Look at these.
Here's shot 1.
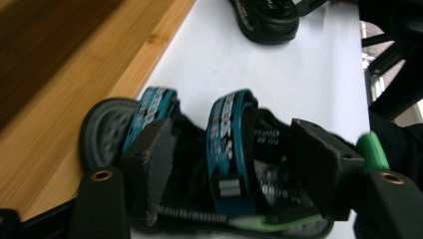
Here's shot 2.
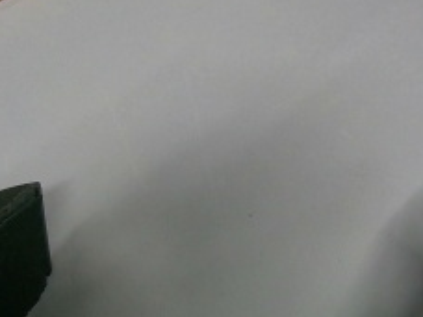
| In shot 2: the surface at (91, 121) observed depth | 11.7cm |
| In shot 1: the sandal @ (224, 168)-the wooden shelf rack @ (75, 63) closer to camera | the sandal |
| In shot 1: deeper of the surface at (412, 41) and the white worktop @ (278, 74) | the surface at (412, 41) |
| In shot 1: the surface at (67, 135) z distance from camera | 17.0cm |
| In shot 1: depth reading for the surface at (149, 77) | 21.5cm |
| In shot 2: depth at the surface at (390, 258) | 10.0cm |
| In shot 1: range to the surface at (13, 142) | 16.1cm |
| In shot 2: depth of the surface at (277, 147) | 11.4cm |
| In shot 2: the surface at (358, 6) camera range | 13.9cm |
